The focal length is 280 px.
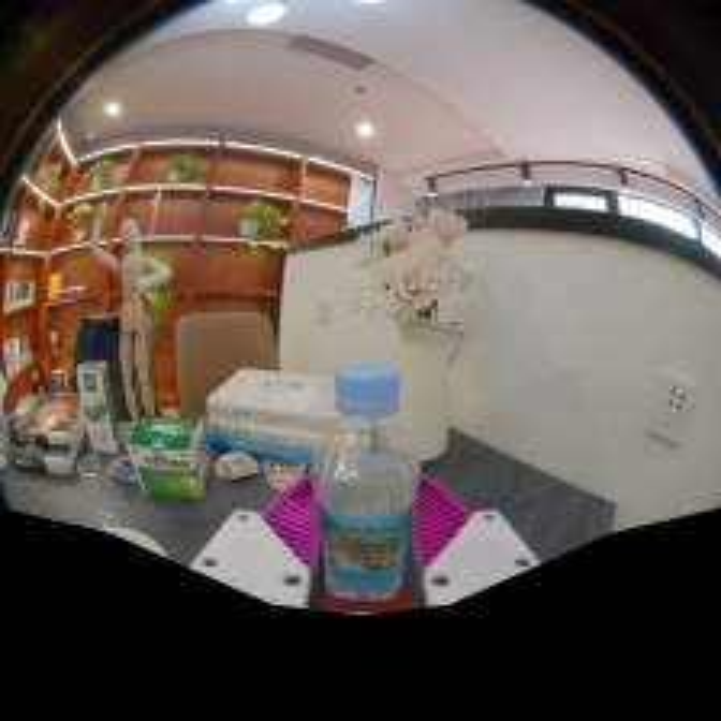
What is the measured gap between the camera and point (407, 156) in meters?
2.114

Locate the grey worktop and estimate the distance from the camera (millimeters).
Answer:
[532, 484], 330 millimeters

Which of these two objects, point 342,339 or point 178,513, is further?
point 342,339

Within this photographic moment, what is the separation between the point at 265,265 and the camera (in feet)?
7.288

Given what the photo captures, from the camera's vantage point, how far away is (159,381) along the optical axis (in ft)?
5.982

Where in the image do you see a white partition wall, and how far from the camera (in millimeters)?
[564, 339], 345 millimeters

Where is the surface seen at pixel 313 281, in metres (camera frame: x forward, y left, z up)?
(0.971, 0.174, 0.276)

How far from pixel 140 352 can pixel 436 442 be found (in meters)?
0.434

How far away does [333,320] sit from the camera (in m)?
0.872

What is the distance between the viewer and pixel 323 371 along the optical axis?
92.4cm

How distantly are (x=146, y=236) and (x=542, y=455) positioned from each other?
8.089ft

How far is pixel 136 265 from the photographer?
0.244 meters

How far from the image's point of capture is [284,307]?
119.2cm

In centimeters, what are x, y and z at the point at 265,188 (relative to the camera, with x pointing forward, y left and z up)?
(200.5, 84.0, 148.0)

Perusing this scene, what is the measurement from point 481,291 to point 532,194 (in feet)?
7.018

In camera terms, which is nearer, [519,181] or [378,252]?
[378,252]

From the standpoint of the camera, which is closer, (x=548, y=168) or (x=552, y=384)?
(x=552, y=384)

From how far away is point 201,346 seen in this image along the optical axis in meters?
0.828

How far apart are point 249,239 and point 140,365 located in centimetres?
199.3

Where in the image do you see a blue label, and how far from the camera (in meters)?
(365, 552), 0.101 meters
